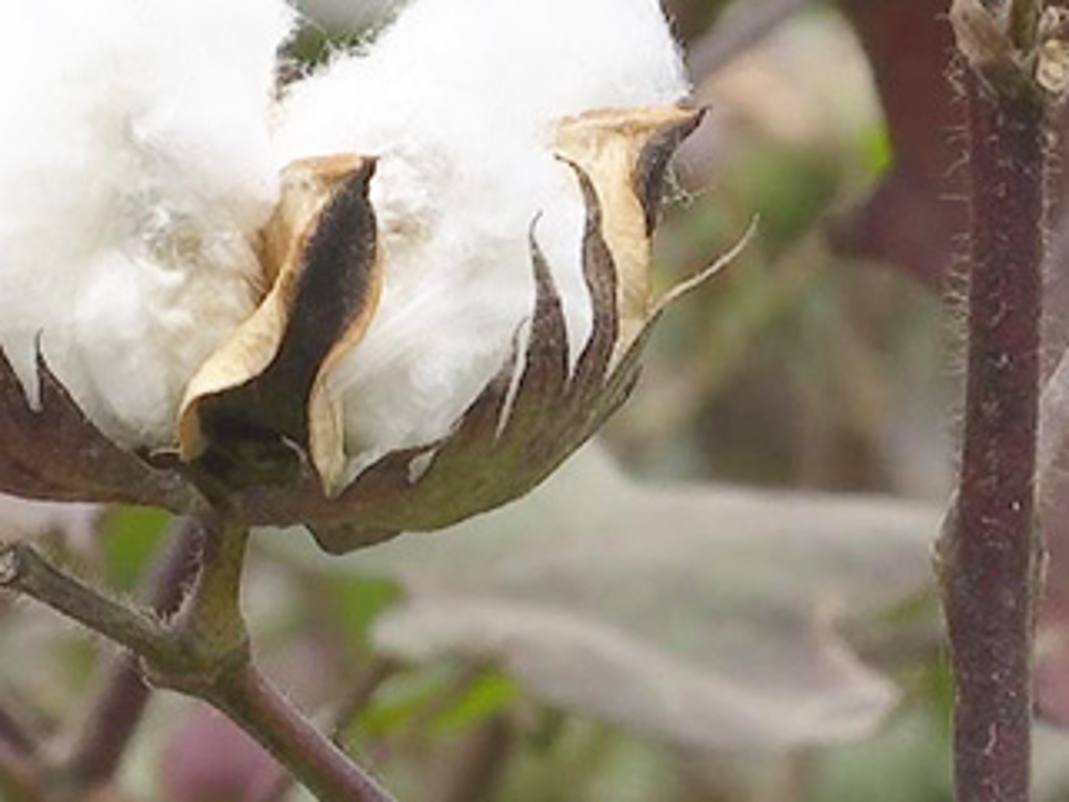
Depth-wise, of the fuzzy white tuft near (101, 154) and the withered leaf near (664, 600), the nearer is the fuzzy white tuft.
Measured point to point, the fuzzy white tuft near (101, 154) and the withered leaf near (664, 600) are 17.2 cm apart.
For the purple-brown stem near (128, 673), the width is 0.5 cm.
